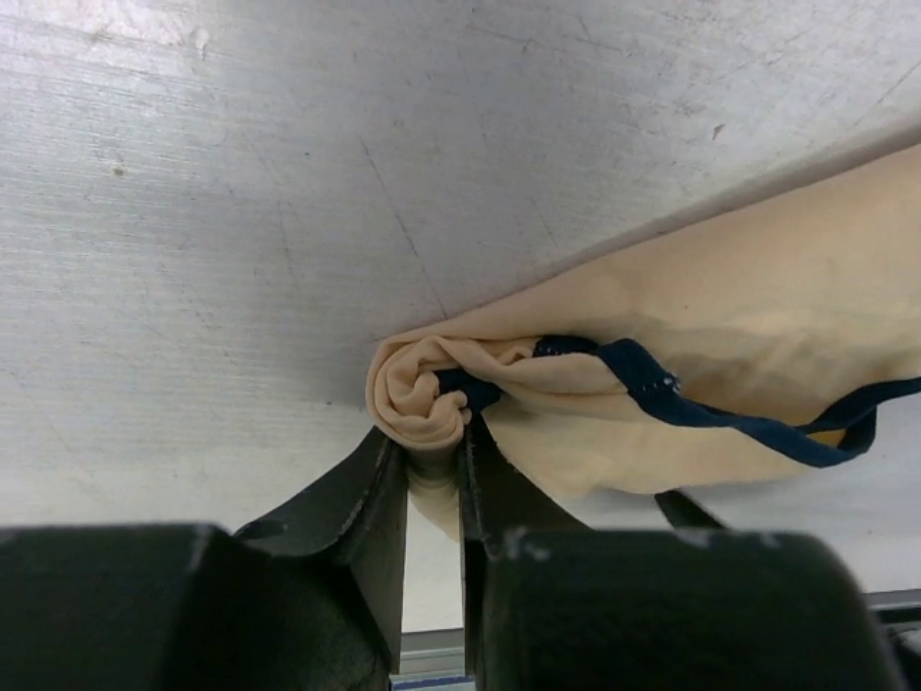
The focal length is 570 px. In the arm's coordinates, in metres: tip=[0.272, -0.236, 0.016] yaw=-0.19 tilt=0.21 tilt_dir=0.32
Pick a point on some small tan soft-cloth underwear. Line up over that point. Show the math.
Small tan soft-cloth underwear: pixel (779, 305)
Where the gripper would land: (438, 417)
Gap right in the picture: about 0.079 m
Gap up in the picture: about 0.034 m
Picture right, in the arm's axes = (cos(yaw), sin(yaw)) = (cos(-0.19), sin(-0.19)) = (0.982, -0.189)
Picture up, in the arm's axes = (-sin(yaw), cos(yaw)) = (0.189, 0.982)
Move = gap right * picture right + gap up * picture up = 0.079 * (0.982, -0.189) + 0.034 * (0.189, 0.982) = (0.084, 0.018) m
New position = tip + move = (0.272, -0.236) + (0.084, 0.018) = (0.356, -0.218) m
Length of the move = sqrt(0.084^2 + 0.018^2) = 0.086 m
Lined up before moving (within 0.02 m)? 0.086 >= 0.02, so no
